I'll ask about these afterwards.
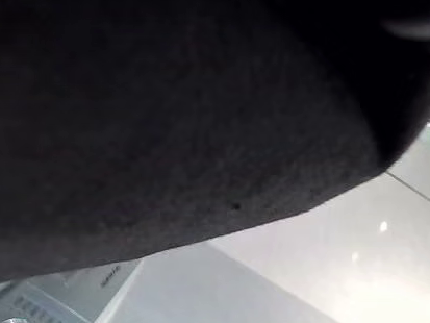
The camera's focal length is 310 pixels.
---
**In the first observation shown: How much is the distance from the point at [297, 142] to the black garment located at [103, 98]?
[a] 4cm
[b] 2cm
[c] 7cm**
[a]

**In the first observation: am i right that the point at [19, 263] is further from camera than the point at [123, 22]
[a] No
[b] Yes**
[b]

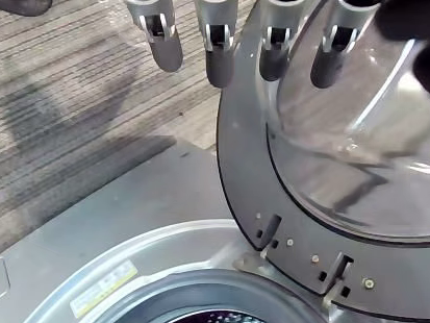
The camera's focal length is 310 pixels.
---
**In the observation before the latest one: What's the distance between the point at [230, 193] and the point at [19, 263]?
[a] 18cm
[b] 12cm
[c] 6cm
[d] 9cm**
[c]

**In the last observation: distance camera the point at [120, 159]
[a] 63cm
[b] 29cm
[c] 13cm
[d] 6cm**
[a]

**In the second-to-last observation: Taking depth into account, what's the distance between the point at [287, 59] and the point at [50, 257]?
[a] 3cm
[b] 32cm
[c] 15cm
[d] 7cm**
[d]

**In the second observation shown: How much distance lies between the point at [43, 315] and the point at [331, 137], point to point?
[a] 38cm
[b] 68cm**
[a]

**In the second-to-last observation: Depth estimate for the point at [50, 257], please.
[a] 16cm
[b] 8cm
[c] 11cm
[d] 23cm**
[b]

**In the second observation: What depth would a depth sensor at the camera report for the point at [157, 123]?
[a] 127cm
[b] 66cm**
[b]

